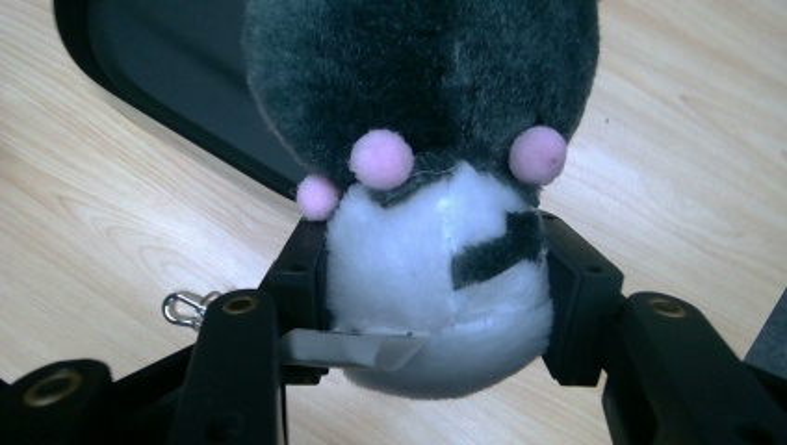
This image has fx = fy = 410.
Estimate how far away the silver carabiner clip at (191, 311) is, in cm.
29.8
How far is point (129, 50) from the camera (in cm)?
30.0
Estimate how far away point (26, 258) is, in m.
0.30
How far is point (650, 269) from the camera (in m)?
0.27
